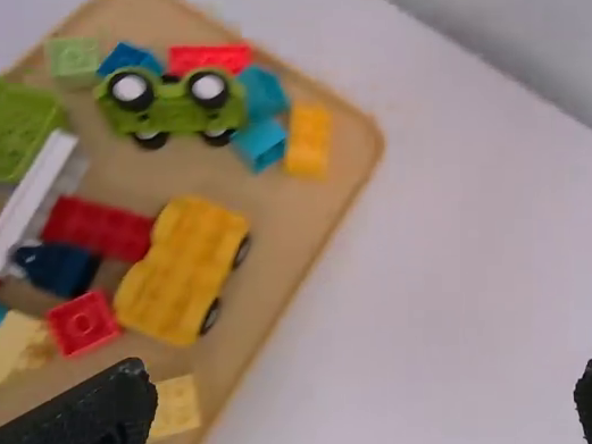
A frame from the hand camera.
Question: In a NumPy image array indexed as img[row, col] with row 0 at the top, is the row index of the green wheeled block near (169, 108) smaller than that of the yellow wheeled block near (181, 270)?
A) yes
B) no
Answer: A

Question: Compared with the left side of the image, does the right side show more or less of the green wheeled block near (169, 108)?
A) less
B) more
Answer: A

